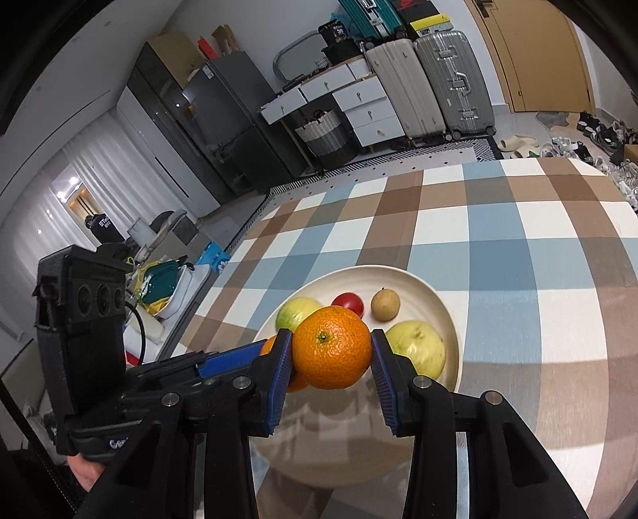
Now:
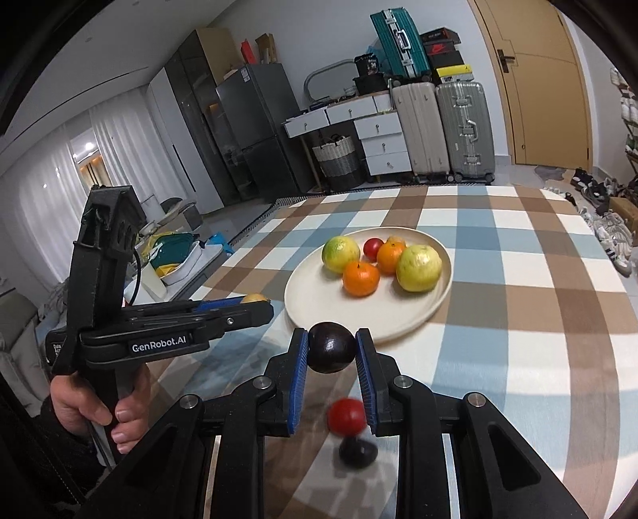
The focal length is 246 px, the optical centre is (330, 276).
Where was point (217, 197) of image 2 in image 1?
[212, 198]
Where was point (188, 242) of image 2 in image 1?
[174, 271]
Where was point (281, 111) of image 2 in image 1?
[255, 98]
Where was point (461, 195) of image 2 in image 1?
[470, 179]
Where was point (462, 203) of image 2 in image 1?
[472, 192]
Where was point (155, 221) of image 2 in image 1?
[147, 245]
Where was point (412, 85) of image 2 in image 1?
[387, 44]
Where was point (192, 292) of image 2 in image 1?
[186, 325]
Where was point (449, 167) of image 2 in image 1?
[444, 125]
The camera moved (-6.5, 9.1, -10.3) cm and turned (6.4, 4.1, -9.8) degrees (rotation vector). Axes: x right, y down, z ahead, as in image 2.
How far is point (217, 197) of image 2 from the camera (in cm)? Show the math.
In image 1: (212, 198)
Lens distortion: too large to triangulate
Estimated depth ≈ 317.4 cm
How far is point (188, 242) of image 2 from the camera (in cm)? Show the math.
In image 1: (174, 271)
Lens distortion: too large to triangulate
Estimated depth ≈ 82.3 cm
